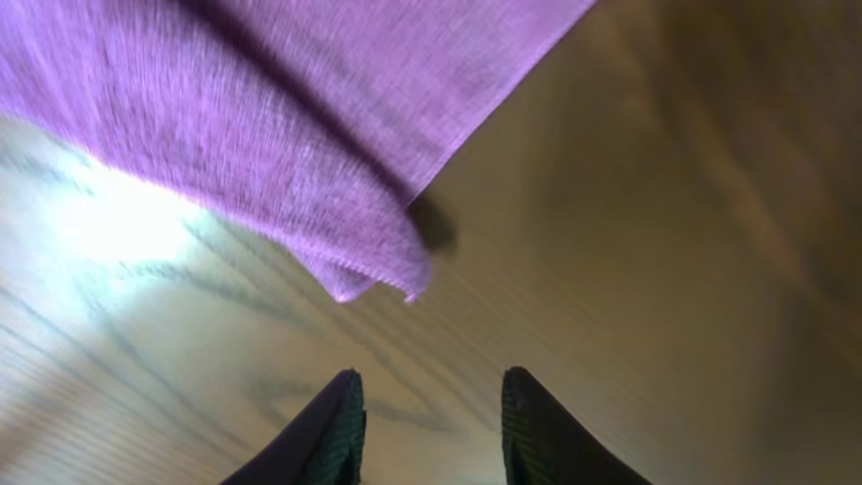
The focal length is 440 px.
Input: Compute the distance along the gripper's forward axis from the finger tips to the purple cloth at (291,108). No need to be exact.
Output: 11 cm.
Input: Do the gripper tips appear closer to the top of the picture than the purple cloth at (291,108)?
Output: No.
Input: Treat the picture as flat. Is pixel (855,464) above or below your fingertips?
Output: Below.
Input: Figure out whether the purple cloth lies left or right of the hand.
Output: Left.
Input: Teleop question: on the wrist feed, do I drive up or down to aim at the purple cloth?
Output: Up.
